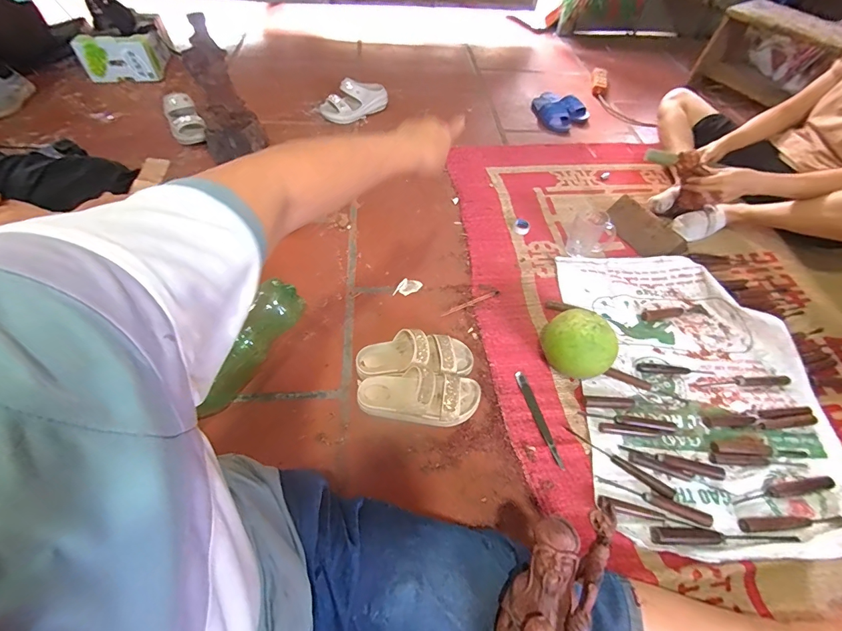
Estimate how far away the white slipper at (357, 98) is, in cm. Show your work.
Opposite edges: (319, 113), (384, 87)
True size parallel to the image plane: about 24.8 cm
Apparent size = sqrt((384 - 319)^2 + (113 - 87)^2) = 70 px
Focal length: about 390 px
Depth = focal length * true size / apparent size = 390 * 24.8 / 70 = 138.2 cm
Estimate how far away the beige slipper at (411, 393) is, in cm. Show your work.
Opposite edges: (358, 384), (479, 404)
True size parallel to the image plane: about 23.0 cm
Apparent size = sqrt((479 - 358)^2 + (404 - 384)^2) = 123 px
Depth = focal length * true size / apparent size = 390 * 23.0 / 123 = 72.9 cm
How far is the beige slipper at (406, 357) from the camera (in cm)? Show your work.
Opposite edges: (355, 356), (472, 353)
True size parallel to the image plane: about 23.3 cm
Apparent size = sqrt((472 - 355)^2 + (356 - 353)^2) = 117 px
Depth = focal length * true size / apparent size = 390 * 23.3 / 117 = 77.7 cm
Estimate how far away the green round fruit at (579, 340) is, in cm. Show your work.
Opposite edges: (539, 342), (618, 342)
True size parallel to the image plane: about 15.7 cm
Apparent size = 618 - 539 = 79 px
Depth = focal length * true size / apparent size = 390 * 15.7 / 79 = 77.5 cm
